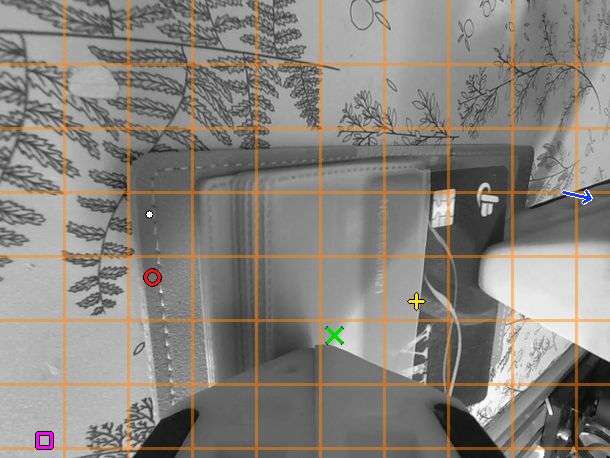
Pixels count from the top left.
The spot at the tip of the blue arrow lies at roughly 13 cm from the camera.
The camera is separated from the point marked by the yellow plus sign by 11 cm.
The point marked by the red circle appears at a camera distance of 7 cm.
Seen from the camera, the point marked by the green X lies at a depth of 10 cm.
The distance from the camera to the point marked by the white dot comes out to 7 cm.
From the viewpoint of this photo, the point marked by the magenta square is 7 cm away.
